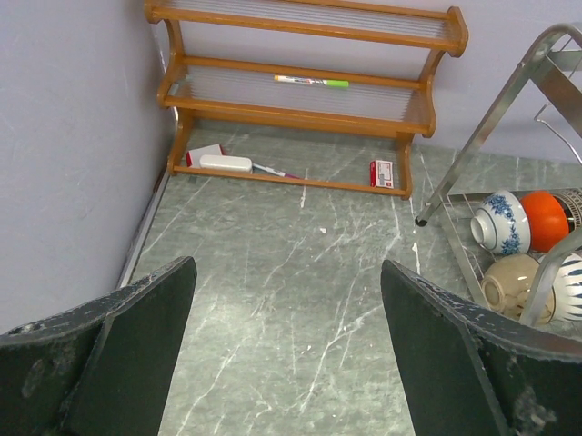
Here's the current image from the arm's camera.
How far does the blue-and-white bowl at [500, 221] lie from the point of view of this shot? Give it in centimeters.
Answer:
56.3 centimeters.
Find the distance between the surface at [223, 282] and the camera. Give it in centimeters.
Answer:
61.5 centimeters.
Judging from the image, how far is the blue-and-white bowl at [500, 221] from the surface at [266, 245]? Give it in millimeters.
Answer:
393 millimeters.
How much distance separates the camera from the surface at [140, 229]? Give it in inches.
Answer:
26.2 inches.
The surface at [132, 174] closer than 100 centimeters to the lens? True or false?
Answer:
True.
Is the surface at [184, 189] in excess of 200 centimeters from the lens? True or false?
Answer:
False.
